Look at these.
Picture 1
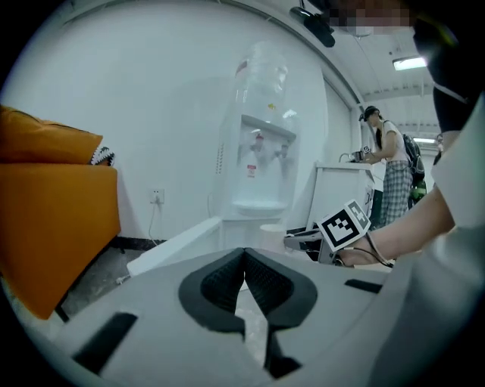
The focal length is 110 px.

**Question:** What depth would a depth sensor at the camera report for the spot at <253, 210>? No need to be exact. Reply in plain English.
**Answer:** I'd say 15 inches.

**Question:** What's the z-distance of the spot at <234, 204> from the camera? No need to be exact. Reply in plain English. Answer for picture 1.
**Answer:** Its depth is about 14 inches.

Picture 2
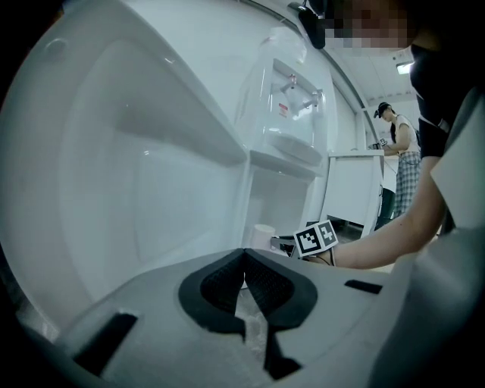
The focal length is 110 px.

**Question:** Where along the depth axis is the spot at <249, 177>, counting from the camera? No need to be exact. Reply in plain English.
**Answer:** Somewhere near 11 inches.

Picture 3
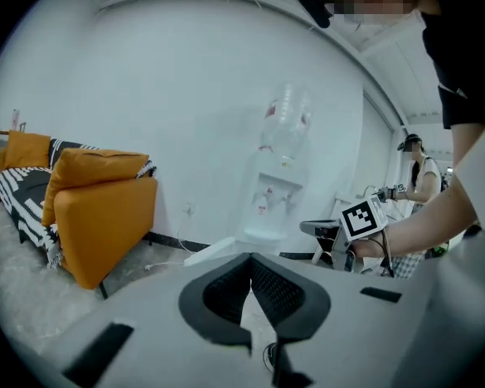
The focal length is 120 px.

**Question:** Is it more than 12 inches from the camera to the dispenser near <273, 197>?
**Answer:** yep

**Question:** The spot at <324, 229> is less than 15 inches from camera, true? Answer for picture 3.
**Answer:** yep

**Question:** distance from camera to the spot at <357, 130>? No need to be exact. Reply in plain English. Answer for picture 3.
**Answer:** 40 inches, roughly.

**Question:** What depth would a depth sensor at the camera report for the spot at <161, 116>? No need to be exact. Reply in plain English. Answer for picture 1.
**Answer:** Close to 20 inches.

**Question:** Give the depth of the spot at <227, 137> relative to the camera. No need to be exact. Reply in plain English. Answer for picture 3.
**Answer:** It's roughly 33 inches from the lens.

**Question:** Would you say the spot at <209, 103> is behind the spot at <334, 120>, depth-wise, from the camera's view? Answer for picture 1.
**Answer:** nope

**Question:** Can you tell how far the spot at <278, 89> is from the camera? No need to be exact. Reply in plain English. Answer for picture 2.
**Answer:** About 11 inches.

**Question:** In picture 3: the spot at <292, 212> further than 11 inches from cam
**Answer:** yep

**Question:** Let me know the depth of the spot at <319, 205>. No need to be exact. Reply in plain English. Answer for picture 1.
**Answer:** The spot at <319, 205> sits about 40 inches away.

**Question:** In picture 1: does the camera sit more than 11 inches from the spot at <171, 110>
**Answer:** yep

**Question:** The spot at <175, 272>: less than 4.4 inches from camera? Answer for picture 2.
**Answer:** yep

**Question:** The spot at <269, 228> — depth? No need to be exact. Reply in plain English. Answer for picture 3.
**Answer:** Roughly 26 inches.

